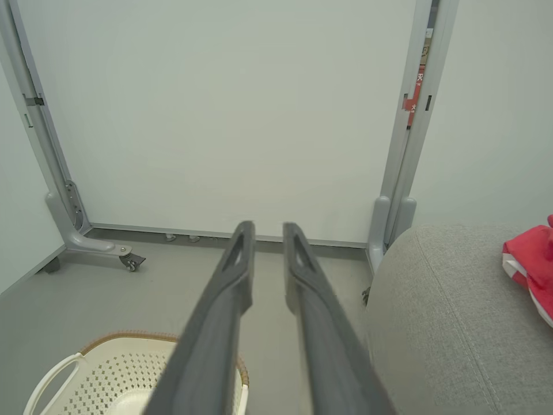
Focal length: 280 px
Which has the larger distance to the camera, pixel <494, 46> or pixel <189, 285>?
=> pixel <189, 285>
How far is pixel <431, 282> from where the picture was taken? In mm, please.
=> approx. 372 mm
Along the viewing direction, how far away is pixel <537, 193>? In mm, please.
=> approx. 740 mm
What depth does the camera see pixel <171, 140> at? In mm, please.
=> approx. 772 mm
